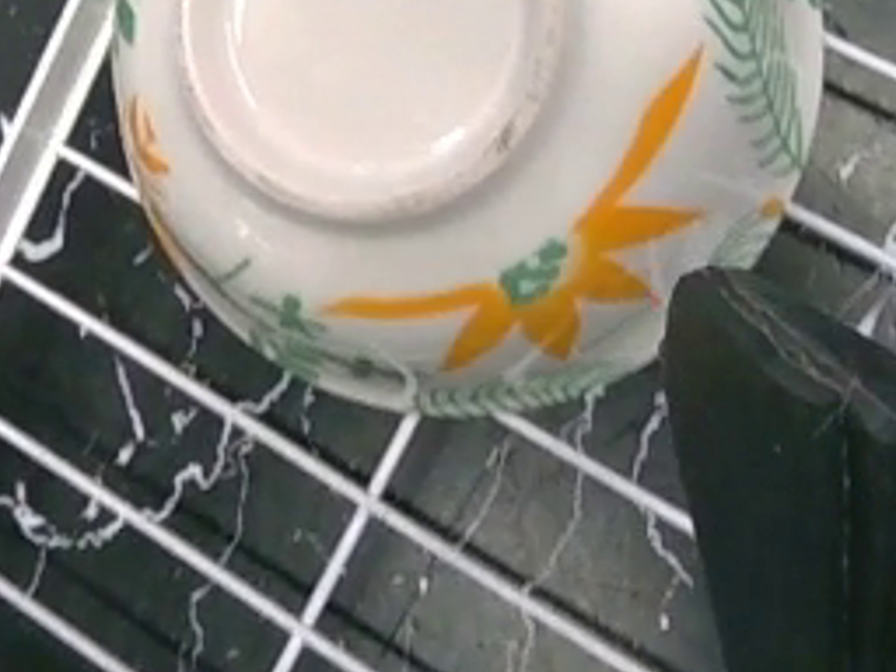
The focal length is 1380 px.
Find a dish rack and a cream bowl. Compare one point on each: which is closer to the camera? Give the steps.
Dish rack: pixel (197, 663), depth ~ 29.1 cm
Cream bowl: pixel (470, 36), depth ~ 18.0 cm
Compare the depths: 18.0 < 29.1
Answer: cream bowl
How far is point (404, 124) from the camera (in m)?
0.181
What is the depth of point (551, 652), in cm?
27.1
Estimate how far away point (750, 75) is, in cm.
19.6
